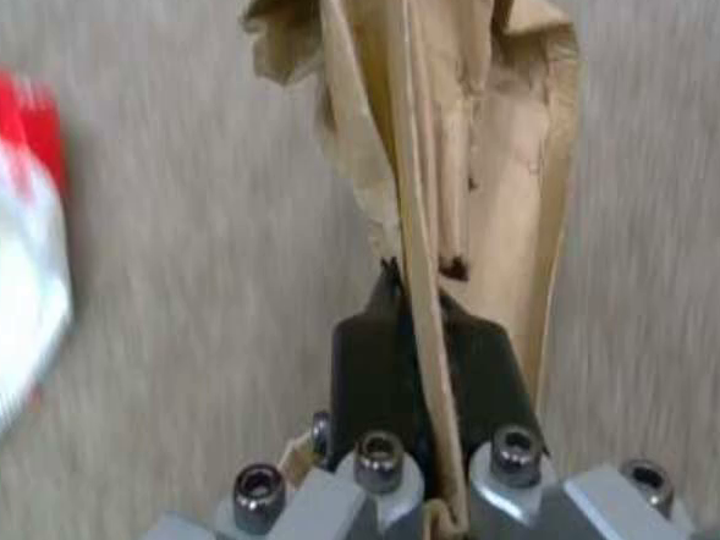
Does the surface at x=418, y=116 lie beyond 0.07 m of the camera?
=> yes
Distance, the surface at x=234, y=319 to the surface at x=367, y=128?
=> ~0.106 m
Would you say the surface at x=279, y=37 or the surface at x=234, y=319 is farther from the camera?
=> the surface at x=234, y=319
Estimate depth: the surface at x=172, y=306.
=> ~0.220 m
